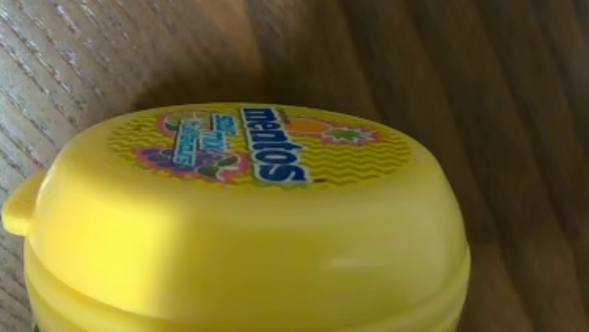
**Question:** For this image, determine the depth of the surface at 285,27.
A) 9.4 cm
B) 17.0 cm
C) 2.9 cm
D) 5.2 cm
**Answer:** A

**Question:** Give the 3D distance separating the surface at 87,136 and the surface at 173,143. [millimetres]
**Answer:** 13 mm

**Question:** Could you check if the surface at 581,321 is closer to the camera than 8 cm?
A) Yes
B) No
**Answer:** B

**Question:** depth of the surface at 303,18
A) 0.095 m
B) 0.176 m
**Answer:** A

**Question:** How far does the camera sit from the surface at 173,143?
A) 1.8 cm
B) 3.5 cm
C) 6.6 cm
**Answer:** C

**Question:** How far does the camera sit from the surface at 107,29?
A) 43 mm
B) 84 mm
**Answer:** B

